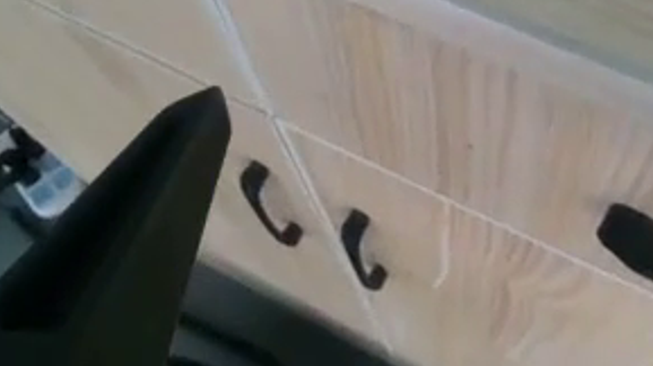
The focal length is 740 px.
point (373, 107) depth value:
27.9 cm
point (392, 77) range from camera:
24.9 cm
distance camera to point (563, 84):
19.6 cm
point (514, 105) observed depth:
22.0 cm
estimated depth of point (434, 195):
33.1 cm
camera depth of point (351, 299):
71.6 cm
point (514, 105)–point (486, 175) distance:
6.3 cm
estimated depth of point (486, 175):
27.9 cm
